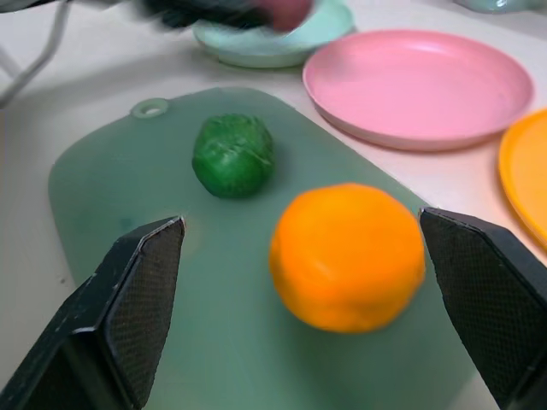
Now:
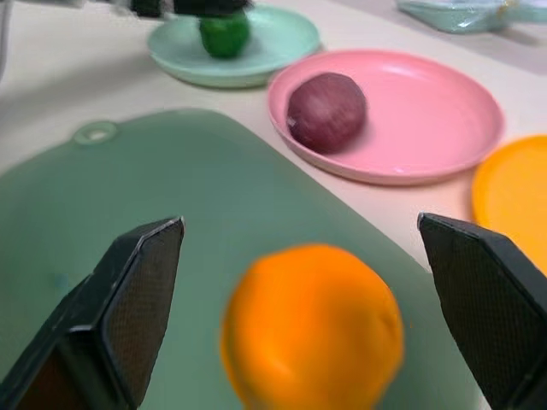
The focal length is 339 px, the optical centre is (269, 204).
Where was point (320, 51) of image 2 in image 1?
[353, 32]
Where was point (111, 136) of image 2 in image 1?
[164, 111]
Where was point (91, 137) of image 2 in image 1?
[147, 112]
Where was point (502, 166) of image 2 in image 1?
[528, 133]
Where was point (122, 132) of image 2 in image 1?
[174, 107]
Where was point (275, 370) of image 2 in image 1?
[312, 269]
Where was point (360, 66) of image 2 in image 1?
[392, 45]
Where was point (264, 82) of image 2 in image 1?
[301, 61]
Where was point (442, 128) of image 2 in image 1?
[471, 100]
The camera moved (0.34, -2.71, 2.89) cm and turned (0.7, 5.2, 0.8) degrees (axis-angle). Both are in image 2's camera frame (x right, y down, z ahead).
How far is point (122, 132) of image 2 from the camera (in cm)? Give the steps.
In image 1: (174, 107)
Lens distortion: small
Without the rotation = (174, 107) rotated by (-0.7, -5.2, -0.8) degrees = (139, 110)
Parallax in y = 110 - 132 = -22 px
Pixels from centre = 110 - 204 = -94 px
Depth = (focal length * move down - pixels from centre * move ahead) / parallax = (339 * (-2.71) - (-94) * 2.89) / (-22) = (-918.69 - (-271.66)) / (-22) = -647.03 / (-22) = 29.4 cm
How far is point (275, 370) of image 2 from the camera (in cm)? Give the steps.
In image 1: (312, 269)
Lens distortion: small
Without the rotation = (312, 269) rotated by (-0.7, -5.2, -0.8) degrees = (282, 272)
Parallax in y = 272 - 370 = -98 px
Pixels from centre = 272 - 204 = 68 px
Depth = (focal length * move down - pixels from centre * move ahead) / parallax = (339 * (-2.71) - 68 * 2.89) / (-98) = (-918.69 - 196.52) / (-98) = -1115.21 / (-98) = 11.4 cm
